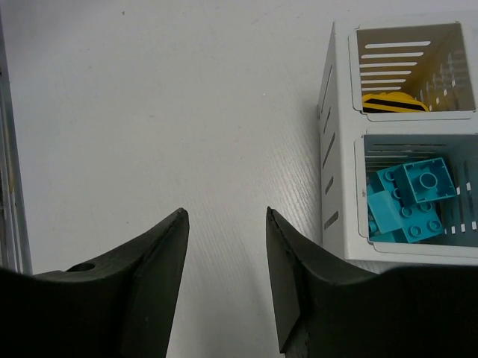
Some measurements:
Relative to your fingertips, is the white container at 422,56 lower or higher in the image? The white container at 422,56 is higher in the image.
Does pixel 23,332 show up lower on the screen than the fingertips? Yes.
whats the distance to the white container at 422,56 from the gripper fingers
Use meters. Looks like 0.231 m.
